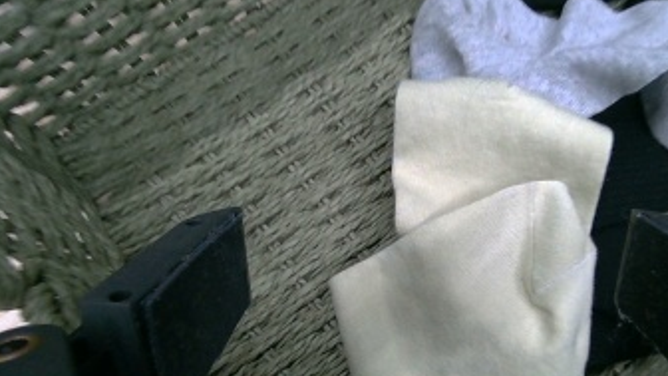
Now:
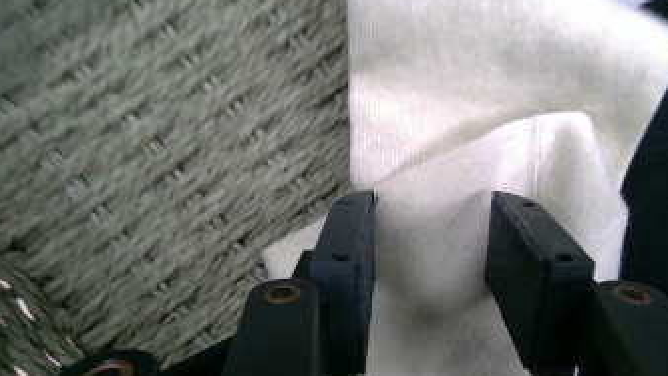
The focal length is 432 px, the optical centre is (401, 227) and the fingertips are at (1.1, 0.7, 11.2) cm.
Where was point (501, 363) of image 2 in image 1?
[511, 362]
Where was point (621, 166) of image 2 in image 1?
[586, 220]
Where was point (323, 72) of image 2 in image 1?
[372, 160]
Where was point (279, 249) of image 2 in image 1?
[344, 276]
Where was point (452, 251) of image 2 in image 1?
[472, 275]
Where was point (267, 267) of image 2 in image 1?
[326, 295]
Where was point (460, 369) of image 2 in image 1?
[478, 370]
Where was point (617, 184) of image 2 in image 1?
[584, 234]
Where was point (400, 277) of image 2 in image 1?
[434, 294]
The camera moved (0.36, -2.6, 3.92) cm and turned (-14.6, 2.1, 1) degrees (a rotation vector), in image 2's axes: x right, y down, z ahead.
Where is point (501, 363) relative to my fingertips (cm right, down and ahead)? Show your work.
In image 1: (511, 362)
Lens distortion: small
With the camera's turn undone = (511, 362) rotated by (14.6, -2.1, -1) degrees = (491, 245)
Parallax in y = 245 − 363 = -118 px
Pixels from centre = 245 − 227 = 18 px
Depth = (focal length × move down − pixels from centre × move ahead) ÷ parallax = (432 × (-2.6) − 18 × 3.92) ÷ (-118) = (-1123.2 − 70.56) ÷ (-118) = -1193.76 ÷ (-118) = 10.1 cm
Right of the camera = (x − centre x) × depth ÷ focal length = (501 − 401) × 10.1 ÷ 432 = 2.3 cm
Down from the camera = (y − centre y) × depth ÷ focal length = (363 − 227) × 10.1 ÷ 432 = 3.2 cm
Offset = (right, down, depth) − fingertips = (2.3, 3.2, 10.1) − (1.1, 0.7, 11.2) = (1.2, 2.5, -1.1) cm
Between the fingers? no
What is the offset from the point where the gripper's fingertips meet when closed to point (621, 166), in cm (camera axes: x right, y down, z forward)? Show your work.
In image 1: (586, 220)
Lens distortion: small
With the camera's turn undone = (586, 220) rotated by (14.6, -2.1, -1) degrees = (573, 105)
Parallax in y = 105 − 166 = -61 px
Pixels from centre = 105 − 227 = -122 px
Depth = (focal length × move down − pixels from centre × move ahead) ÷ parallax = (432 × (-2.6) − (-122) × 3.92) ÷ (-61) = (-1123.2 − (-478.24)) ÷ (-61) = -644.96 ÷ (-61) = 10.6 cm
Right of the camera = (x − centre x) × depth ÷ focal length = (621 − 401) × 10.6 ÷ 432 = 5.4 cm
Down from the camera = (y − centre y) × depth ÷ focal length = (166 − 227) × 10.6 ÷ 432 = -1.5 cm
Offset = (right, down, depth) − fingertips = (5.4, -1.5, 10.6) − (1.1, 0.7, 11.2) = (4.3, -2.2, -0.6) cm
Between the fingers? no
